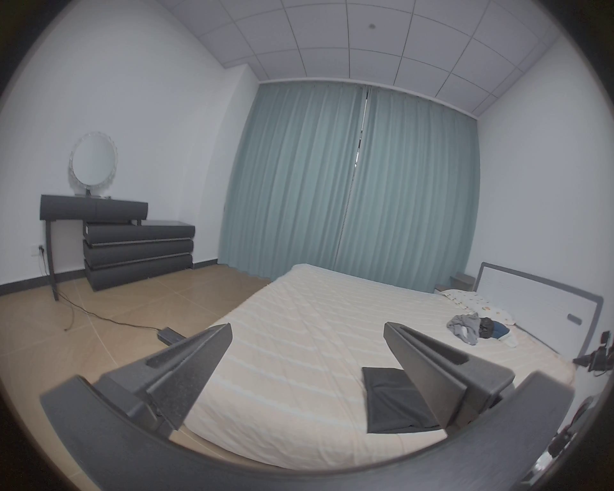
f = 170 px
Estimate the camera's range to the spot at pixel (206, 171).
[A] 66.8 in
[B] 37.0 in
A
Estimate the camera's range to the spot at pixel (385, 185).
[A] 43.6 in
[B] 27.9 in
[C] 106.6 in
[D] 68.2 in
D
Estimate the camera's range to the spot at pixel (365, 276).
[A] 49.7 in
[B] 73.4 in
B
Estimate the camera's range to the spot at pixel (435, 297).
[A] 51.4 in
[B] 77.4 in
A
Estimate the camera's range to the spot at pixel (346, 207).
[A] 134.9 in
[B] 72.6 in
B
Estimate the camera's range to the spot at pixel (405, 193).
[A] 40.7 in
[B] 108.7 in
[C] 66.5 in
C
